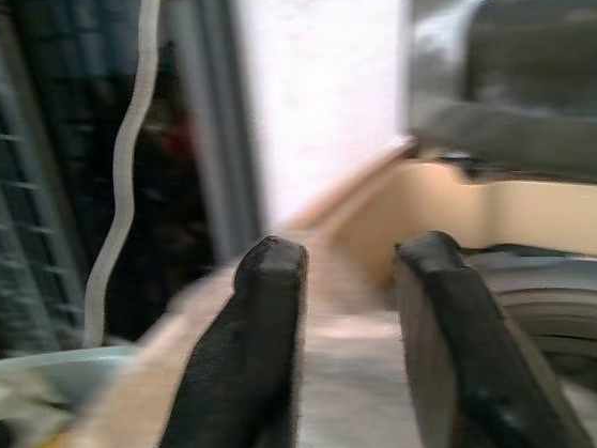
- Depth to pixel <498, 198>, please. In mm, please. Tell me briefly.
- In this image, the depth of pixel <498, 198> is roughly 409mm.
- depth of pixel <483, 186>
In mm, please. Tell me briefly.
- The camera depth at pixel <483, 186> is 407mm.
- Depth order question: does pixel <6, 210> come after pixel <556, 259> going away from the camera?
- Yes.
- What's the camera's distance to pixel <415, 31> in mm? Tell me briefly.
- The camera is separated from pixel <415, 31> by 401mm.
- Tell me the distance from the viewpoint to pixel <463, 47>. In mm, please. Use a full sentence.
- The distance from the camera to pixel <463, 47> comes out to 384mm.
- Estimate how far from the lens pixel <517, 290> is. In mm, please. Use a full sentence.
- Seen from the camera, pixel <517, 290> lies at a depth of 436mm.
